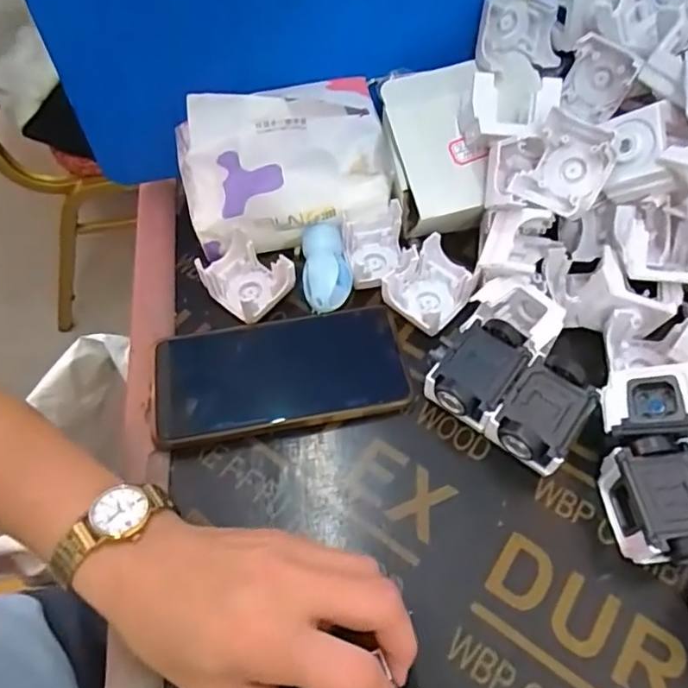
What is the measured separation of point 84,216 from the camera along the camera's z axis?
101.9 cm

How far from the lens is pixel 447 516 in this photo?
0.347 m

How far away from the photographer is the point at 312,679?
239 mm

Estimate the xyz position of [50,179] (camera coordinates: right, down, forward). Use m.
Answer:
(-0.501, -0.281, 0.973)

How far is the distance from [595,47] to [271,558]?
1.219ft

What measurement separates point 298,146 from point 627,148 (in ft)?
0.688

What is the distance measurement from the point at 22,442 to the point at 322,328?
0.192 m

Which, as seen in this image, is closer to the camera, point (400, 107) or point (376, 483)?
point (376, 483)

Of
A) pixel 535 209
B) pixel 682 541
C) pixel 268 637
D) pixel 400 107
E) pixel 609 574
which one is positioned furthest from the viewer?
pixel 400 107

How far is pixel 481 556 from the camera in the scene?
0.336 meters

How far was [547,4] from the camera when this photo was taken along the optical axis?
39.8cm

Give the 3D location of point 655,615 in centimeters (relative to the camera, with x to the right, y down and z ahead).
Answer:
(16.3, 14.0, 32.2)

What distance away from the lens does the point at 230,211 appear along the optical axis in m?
0.401

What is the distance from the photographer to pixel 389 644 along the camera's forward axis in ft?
0.863

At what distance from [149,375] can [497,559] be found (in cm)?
23.8

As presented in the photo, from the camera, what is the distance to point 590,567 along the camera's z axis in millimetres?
334

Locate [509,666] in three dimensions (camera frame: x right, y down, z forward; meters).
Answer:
(0.083, 0.160, 0.309)

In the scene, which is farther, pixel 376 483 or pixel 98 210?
pixel 98 210

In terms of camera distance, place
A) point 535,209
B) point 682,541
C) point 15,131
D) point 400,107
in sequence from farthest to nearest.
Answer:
point 15,131, point 400,107, point 535,209, point 682,541

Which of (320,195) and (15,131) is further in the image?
(15,131)

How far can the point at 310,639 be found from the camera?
0.242m

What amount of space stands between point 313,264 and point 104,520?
214 mm

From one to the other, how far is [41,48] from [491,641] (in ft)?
2.903
